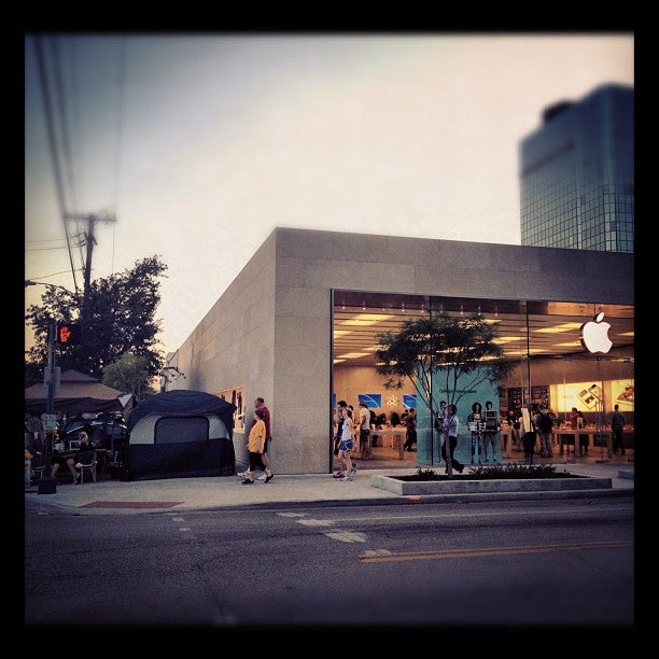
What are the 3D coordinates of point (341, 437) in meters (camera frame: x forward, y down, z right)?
(16.92, 2.79, 0.32)

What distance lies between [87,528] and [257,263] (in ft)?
42.8

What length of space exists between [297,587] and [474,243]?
16581mm

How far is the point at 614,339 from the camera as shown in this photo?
23203 mm

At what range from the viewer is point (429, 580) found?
6.09m

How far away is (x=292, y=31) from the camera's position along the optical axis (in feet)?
6.74

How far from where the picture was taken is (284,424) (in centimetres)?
1833

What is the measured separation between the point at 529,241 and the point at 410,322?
12.1 meters

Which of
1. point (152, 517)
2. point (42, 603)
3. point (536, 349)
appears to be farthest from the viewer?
point (536, 349)

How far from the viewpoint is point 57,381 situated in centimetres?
1524

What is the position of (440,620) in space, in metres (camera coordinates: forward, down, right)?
(1.63, 0.73, 0.28)

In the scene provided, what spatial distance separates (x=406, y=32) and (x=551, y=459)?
73.1 ft

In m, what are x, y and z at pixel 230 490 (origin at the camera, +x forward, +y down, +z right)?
(14.76, 3.62, -2.22)

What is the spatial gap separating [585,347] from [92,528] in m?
16.1

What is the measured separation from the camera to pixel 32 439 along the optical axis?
758 inches

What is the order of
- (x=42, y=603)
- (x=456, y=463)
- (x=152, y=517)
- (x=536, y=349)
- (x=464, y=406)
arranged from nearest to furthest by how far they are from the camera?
(x=42, y=603) < (x=152, y=517) < (x=456, y=463) < (x=464, y=406) < (x=536, y=349)

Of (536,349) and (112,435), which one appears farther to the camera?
(536,349)

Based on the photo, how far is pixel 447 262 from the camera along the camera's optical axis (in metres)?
20.6

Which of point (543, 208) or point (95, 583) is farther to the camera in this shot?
point (95, 583)

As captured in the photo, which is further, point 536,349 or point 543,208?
point 536,349

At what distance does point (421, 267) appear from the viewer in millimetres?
20312

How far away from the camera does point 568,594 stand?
5.93 feet

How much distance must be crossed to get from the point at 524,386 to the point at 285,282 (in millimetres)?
9149
